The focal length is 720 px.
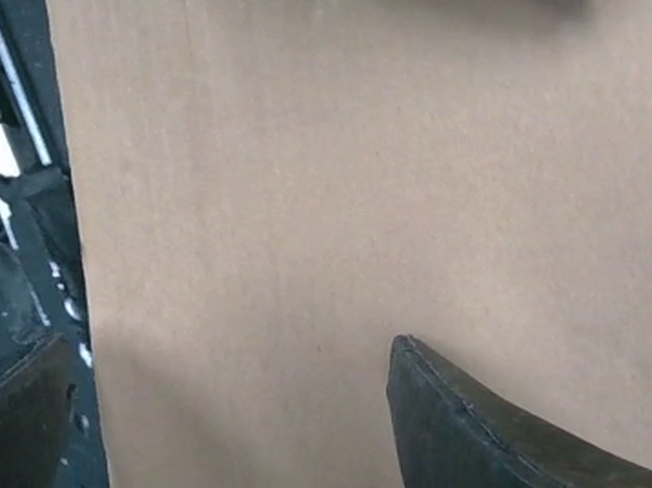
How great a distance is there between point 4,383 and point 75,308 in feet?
0.27

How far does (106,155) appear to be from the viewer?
0.16m

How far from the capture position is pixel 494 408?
0.10m

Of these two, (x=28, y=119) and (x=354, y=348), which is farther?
(x=28, y=119)

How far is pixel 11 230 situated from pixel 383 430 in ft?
0.37

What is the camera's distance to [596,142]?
6.02 inches

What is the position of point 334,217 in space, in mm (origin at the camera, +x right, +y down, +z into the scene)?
(1, -6, 156)

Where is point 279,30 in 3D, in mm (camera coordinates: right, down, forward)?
(-10, -46, 154)

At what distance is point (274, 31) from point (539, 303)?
8.1cm

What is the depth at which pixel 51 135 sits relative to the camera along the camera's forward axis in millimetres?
187

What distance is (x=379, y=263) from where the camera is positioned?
15.6 cm

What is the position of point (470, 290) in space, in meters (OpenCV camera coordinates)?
(0.030, 0.010, 0.156)

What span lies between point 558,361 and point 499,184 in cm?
4.0

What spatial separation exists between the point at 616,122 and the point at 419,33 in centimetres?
4.4

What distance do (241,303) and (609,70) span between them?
90 mm

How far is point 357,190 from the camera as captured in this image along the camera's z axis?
15.5 cm

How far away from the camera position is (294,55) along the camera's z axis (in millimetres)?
154

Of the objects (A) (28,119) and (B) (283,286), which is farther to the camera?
(A) (28,119)

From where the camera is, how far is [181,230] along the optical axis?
6.20 inches

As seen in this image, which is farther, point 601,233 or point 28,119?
point 28,119

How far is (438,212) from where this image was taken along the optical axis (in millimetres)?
155
